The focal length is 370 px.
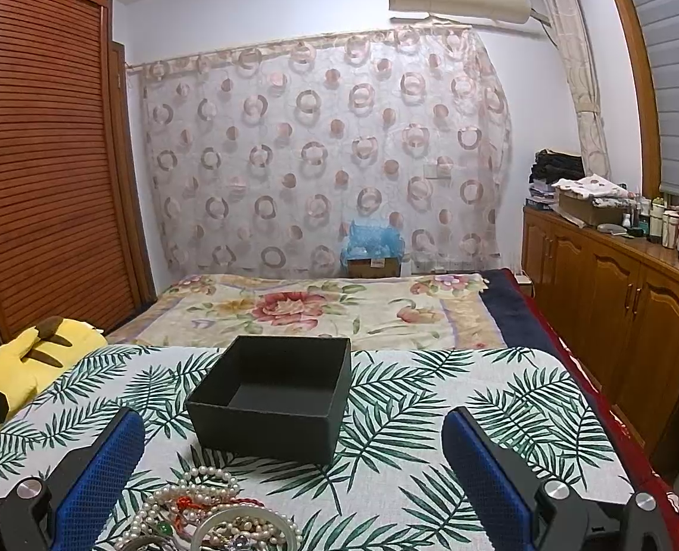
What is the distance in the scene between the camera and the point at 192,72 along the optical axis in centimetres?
195.2

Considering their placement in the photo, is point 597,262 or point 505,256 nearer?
point 597,262

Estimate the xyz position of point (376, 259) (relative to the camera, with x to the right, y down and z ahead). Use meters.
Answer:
(0.212, -0.094, 2.086)

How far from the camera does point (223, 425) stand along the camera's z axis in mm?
279

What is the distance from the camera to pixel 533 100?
188.1cm

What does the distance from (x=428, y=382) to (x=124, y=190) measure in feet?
4.621

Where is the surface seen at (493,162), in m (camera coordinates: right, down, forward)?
(0.943, -0.692, 2.019)

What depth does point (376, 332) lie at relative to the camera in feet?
3.684

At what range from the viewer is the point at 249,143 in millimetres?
2095

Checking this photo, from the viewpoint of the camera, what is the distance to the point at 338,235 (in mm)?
2253

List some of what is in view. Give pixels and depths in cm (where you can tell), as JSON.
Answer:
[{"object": "black box", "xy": [271, 415], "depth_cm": 26.6}, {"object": "pale jade bangle", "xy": [245, 545]}]

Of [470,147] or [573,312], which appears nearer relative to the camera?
[573,312]

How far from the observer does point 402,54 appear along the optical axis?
74.49 inches

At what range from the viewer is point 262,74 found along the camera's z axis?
1.963 metres

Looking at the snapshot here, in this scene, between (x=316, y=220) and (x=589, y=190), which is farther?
(x=316, y=220)

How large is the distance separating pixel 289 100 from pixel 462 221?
1257 millimetres

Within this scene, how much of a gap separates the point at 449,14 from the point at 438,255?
1554 mm

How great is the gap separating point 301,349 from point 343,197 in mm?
1890
